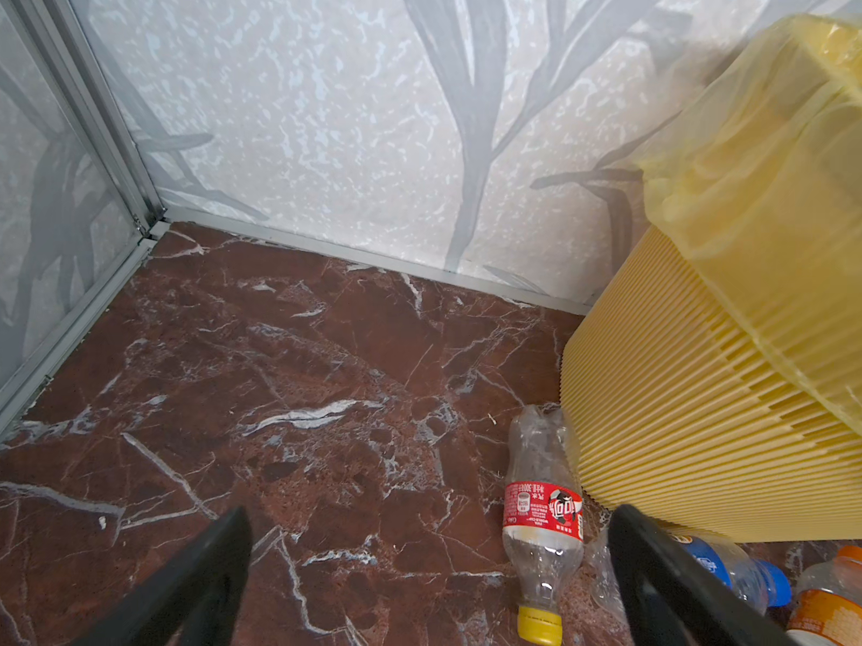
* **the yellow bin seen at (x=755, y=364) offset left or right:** Right: 0.17 metres
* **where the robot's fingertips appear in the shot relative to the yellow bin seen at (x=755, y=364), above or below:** Below
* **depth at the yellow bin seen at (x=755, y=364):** 0.18 metres
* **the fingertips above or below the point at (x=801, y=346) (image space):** Below
